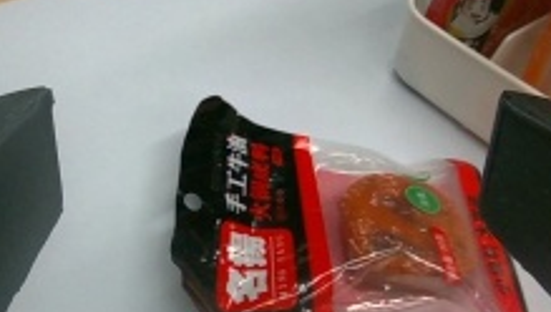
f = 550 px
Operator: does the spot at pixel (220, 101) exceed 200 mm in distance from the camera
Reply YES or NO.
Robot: YES.
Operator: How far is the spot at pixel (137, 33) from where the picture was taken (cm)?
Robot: 33.0 cm.
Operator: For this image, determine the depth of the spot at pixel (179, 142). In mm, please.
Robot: 278 mm.
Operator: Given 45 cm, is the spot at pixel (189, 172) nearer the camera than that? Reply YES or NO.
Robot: YES.
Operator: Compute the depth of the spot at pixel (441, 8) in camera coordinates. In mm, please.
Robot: 300 mm.
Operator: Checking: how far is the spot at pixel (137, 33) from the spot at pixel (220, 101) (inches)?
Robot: 4.2 in.
